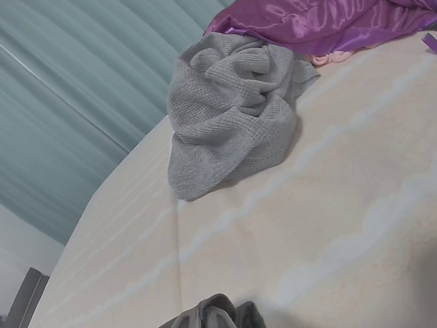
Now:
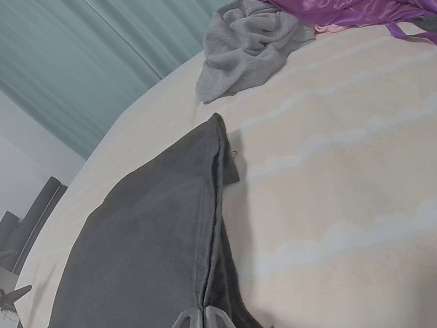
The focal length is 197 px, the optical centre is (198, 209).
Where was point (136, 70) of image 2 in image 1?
[102, 148]
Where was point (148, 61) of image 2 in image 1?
[112, 137]
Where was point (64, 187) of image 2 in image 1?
[46, 276]
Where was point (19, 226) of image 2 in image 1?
[4, 325]
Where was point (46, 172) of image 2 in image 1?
[25, 263]
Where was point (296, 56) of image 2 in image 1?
[313, 106]
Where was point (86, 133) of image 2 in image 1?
[61, 218]
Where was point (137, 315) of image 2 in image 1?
out of view
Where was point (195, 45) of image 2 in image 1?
[157, 113]
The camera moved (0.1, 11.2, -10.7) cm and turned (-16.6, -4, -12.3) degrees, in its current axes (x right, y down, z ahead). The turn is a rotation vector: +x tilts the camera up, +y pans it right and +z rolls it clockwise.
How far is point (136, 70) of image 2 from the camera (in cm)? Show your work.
Same point in image 1: (102, 148)
Lens distortion: too large to triangulate
Depth by eye ≈ 137.0 cm
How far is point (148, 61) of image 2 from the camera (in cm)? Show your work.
Same point in image 1: (112, 137)
Lens distortion: too large to triangulate
Depth by eye ≈ 130.1 cm
